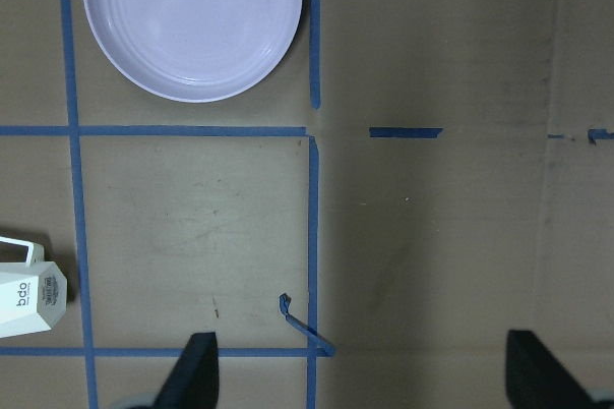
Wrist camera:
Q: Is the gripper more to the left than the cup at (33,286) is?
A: no
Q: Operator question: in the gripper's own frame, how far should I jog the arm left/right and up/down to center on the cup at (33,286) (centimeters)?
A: You'd move 28.8 centimeters to the left and 8.4 centimeters down.
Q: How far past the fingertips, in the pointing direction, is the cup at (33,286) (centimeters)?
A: Looks like 26.5 centimeters.
